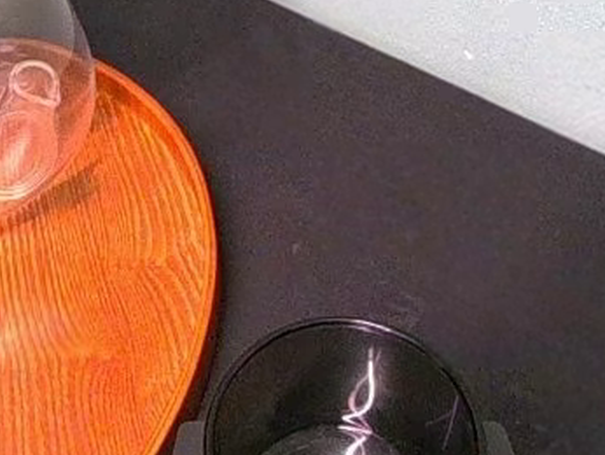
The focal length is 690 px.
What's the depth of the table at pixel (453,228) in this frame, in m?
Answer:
0.293
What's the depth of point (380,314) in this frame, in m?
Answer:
0.262
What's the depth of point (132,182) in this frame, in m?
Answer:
0.306
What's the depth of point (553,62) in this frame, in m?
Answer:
0.316
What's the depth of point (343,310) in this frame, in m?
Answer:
0.263
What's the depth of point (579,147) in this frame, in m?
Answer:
0.327
